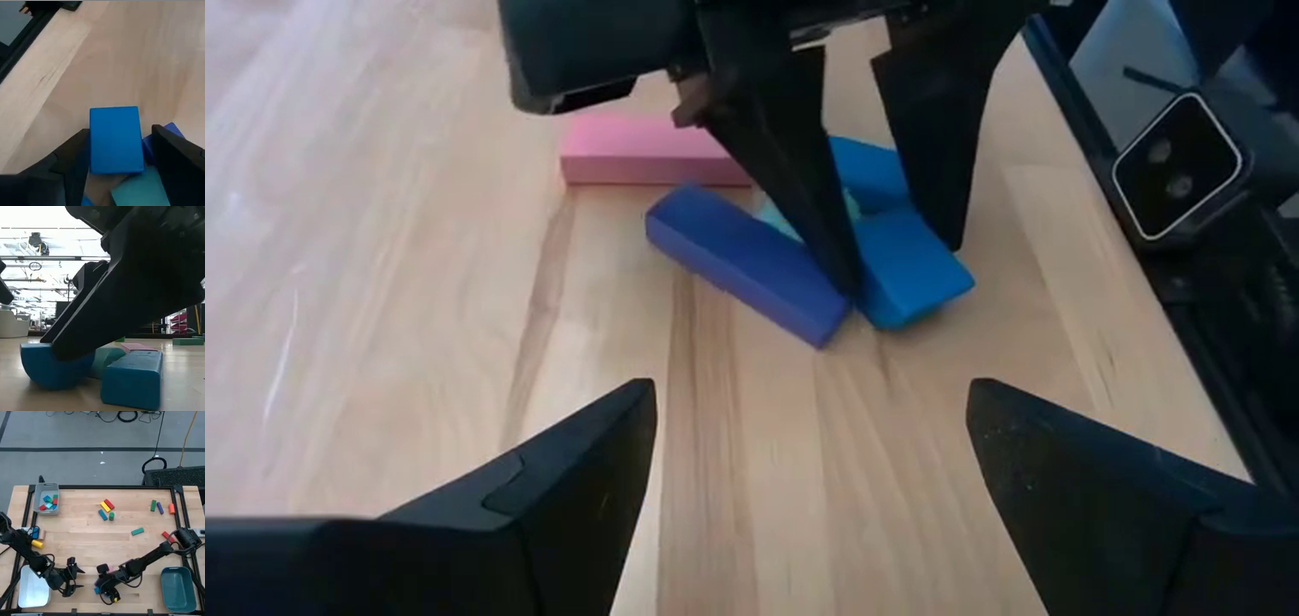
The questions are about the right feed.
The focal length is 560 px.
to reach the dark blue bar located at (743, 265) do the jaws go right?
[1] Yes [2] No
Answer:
[2]
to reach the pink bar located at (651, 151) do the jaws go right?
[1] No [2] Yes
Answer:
[1]
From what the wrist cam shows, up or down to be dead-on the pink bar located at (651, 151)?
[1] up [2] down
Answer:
[1]
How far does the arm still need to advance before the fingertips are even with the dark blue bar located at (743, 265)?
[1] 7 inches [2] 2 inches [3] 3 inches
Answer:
[3]
